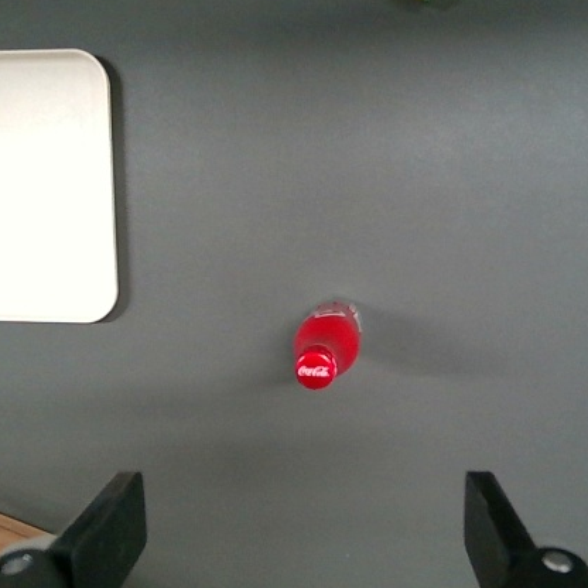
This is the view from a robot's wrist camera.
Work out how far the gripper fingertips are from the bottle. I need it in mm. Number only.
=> 259
